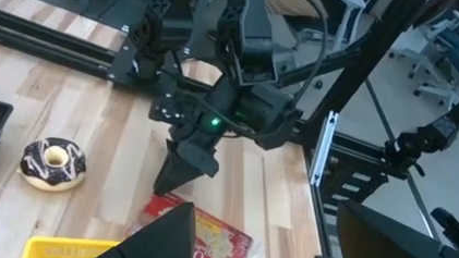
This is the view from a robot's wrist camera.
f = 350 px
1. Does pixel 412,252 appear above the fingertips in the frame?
No
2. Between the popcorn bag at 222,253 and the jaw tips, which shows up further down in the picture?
The popcorn bag at 222,253
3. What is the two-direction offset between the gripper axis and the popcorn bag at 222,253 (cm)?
Left by 3.4 centimeters, down by 25.3 centimeters
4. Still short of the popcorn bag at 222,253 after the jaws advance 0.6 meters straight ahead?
No
